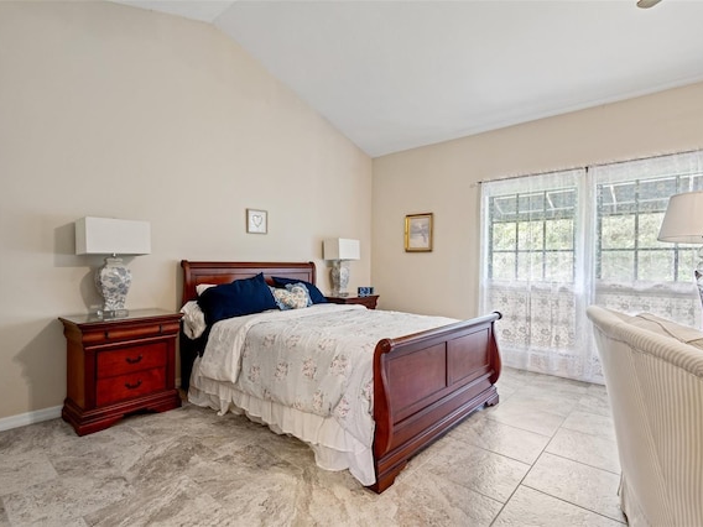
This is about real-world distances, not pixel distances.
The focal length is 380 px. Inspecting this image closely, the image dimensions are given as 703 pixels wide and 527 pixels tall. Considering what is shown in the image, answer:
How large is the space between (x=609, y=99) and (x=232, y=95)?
3672 mm

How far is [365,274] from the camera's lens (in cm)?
554

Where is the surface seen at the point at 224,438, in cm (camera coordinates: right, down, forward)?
(-84, 116, 247)

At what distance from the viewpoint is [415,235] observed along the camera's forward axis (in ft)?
16.6

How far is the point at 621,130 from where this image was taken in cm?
362

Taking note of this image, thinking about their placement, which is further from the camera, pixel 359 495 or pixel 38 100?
pixel 38 100

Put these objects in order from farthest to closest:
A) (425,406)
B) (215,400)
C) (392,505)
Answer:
(215,400), (425,406), (392,505)

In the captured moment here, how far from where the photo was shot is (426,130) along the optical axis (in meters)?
4.68

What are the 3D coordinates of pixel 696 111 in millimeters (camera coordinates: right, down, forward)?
(2919, -1286, 3289)

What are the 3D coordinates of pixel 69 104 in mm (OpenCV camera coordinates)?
(-2151, -1213, 2810)

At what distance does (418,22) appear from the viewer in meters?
3.15

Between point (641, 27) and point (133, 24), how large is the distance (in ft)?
13.2

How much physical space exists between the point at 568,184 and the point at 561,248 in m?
0.64

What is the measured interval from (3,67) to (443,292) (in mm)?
4564

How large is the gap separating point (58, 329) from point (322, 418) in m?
2.18

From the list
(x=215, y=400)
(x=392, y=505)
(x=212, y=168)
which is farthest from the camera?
(x=212, y=168)

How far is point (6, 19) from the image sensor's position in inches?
100

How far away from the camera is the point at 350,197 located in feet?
17.3

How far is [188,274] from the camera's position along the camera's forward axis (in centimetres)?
345

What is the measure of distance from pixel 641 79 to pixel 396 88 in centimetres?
216

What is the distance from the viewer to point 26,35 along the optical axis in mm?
2623

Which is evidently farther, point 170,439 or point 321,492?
point 170,439

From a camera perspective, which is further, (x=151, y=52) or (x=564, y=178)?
(x=564, y=178)
